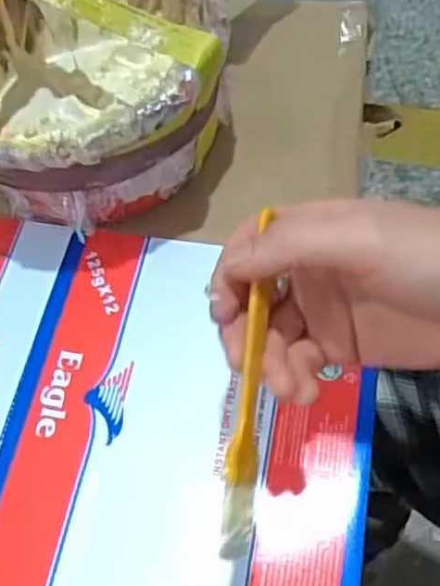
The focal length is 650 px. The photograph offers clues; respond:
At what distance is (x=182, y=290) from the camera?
411 millimetres

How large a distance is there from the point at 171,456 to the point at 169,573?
2.37 inches

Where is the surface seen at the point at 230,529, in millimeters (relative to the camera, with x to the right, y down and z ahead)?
(4, 90, 243)

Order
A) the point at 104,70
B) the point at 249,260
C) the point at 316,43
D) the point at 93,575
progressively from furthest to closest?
1. the point at 316,43
2. the point at 104,70
3. the point at 93,575
4. the point at 249,260

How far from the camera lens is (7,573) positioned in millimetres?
329

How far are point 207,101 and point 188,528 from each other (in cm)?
24.4

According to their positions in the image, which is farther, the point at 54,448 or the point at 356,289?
the point at 54,448

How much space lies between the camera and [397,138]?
1.429m

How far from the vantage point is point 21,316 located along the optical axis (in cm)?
40.4

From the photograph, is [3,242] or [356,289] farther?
[3,242]

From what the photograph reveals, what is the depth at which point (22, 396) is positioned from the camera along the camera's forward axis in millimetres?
377

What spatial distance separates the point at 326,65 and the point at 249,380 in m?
0.369

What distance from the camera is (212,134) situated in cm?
44.6

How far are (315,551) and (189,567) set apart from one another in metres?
0.064

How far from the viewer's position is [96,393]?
0.375m

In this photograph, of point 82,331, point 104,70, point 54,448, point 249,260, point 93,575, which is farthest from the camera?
point 104,70

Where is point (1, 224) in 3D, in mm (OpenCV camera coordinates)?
(-146, -45, 436)

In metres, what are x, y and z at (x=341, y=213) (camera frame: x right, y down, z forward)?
(0.048, -0.031, 0.261)

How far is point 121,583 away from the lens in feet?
1.060

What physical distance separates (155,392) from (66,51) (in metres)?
0.271

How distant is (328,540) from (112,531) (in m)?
0.112

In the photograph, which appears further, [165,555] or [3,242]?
[3,242]

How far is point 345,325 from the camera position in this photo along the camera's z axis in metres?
0.282
